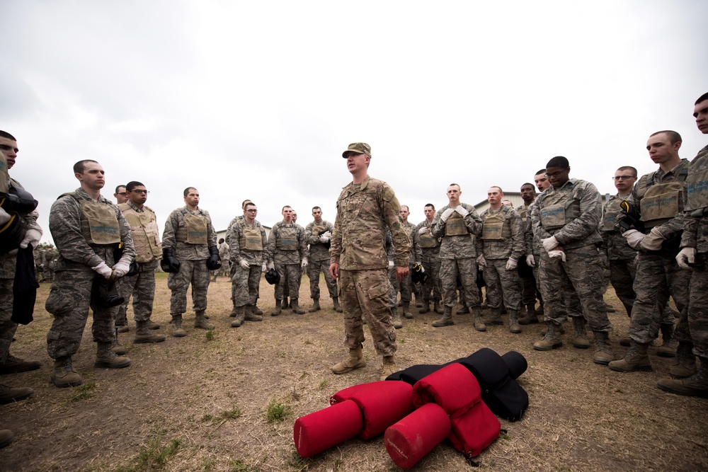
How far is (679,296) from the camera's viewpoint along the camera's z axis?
135 inches

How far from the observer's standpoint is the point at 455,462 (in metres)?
2.18

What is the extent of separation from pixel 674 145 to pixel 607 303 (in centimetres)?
604

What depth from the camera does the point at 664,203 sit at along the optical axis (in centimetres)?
366

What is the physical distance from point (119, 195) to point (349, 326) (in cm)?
711

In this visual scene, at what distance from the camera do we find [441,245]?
6.86 m

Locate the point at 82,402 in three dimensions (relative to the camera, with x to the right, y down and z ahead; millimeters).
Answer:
(-2974, 1822, 3273)

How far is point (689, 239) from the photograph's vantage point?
3.07m

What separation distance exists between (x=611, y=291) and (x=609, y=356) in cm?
909

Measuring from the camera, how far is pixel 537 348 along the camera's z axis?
4.66 meters

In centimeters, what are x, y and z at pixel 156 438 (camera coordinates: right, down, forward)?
(-170, 174, 257)

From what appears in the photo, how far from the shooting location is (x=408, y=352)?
461 centimetres

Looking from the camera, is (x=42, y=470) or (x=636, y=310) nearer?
(x=42, y=470)

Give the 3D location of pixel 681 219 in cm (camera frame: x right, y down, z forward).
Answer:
(373, -19, 340)

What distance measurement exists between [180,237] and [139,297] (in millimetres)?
1358

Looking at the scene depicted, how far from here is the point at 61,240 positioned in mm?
3742

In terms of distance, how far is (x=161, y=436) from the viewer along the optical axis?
2.59 meters

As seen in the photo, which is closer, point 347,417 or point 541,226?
point 347,417

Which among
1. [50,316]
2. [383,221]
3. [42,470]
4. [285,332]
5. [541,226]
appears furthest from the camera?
[50,316]

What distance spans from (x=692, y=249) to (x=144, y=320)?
312 inches

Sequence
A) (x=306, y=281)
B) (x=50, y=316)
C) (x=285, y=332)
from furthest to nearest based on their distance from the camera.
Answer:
1. (x=306, y=281)
2. (x=50, y=316)
3. (x=285, y=332)

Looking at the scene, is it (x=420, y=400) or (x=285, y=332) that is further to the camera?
(x=285, y=332)

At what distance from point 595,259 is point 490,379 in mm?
2976
